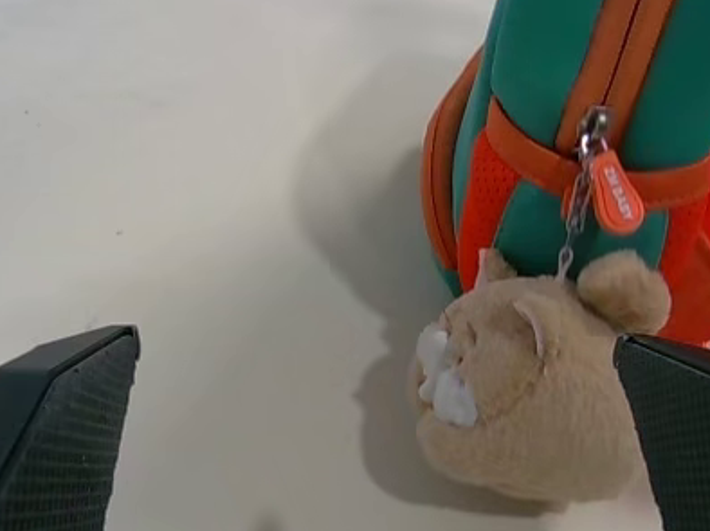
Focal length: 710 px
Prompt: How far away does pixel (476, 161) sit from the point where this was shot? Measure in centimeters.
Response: approximately 22.6cm

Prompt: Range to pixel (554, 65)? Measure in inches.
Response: approximately 7.7in

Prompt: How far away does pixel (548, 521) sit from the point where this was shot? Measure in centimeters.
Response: approximately 20.4cm

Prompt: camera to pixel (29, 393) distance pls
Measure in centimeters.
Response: approximately 7.2cm

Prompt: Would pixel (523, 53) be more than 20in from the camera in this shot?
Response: no

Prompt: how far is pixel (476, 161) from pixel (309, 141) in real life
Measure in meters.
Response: approximately 0.167m

